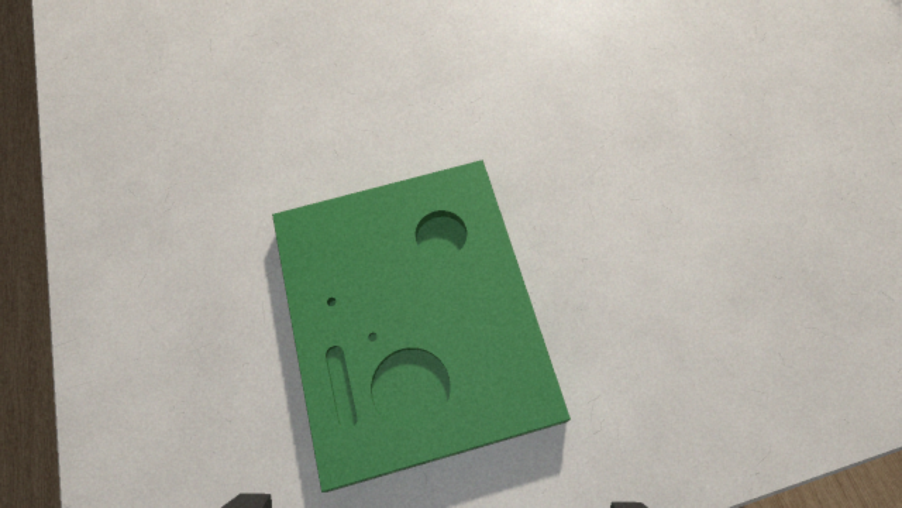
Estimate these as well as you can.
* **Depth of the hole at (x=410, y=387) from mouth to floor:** 0.005m
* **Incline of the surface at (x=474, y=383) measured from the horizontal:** 0°
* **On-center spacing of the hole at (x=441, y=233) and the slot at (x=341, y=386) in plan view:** 0.105m
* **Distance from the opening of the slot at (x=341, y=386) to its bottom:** 0.004m
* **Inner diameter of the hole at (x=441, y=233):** 0.031m
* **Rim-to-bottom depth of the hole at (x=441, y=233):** 0.009m
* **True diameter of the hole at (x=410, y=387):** 0.043m
